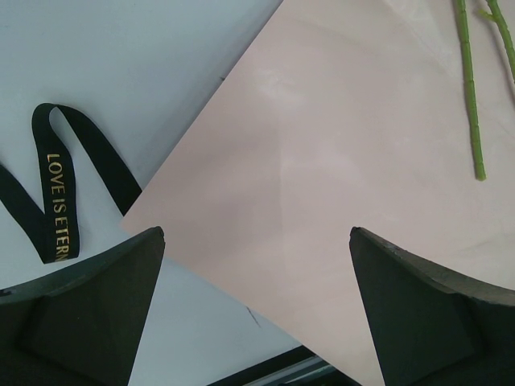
Input: Looking at the gripper, is the black ribbon off to its left or its right?
Output: left
Input: What is the depth gap between the gripper fingertips and the black ribbon, along the approach direction only?
Output: around 6.3 cm
